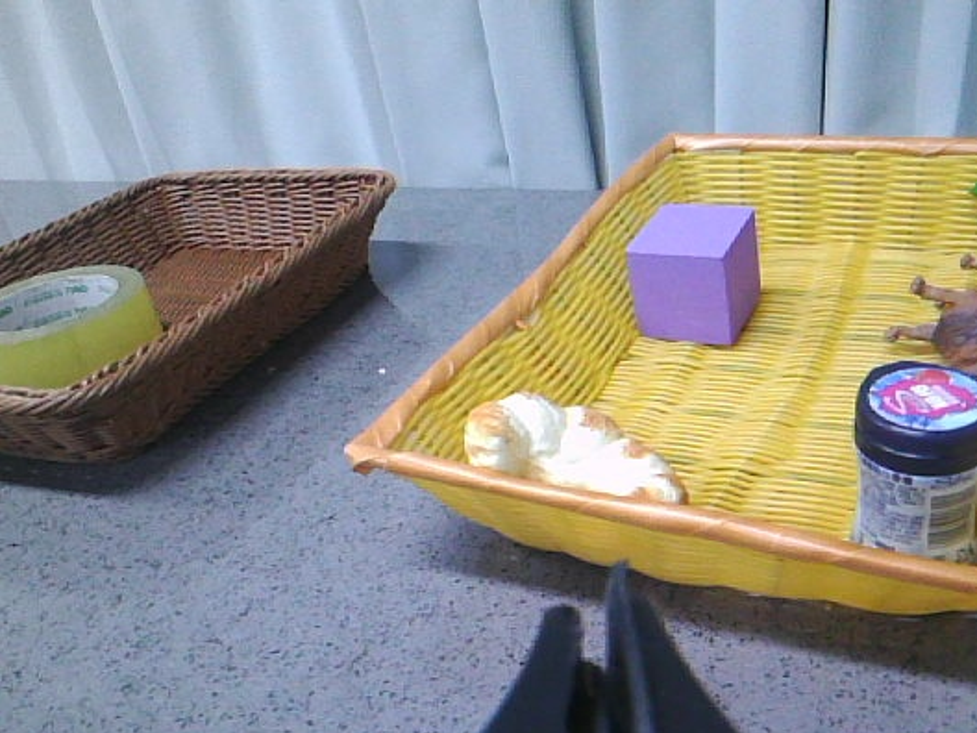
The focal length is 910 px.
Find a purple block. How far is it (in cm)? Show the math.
Position in the image: (696, 273)
Opposite edges: (692, 204), (692, 341)
Size in the image = 341 - 204 = 137 px
Actual size ≈ 8.3 cm
Distance from the camera = focal length · actual size / size in the image = 910 · 8.3 / 137 = 55.1 cm
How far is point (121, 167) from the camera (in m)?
1.005
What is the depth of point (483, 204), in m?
0.820
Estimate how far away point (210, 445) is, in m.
0.519
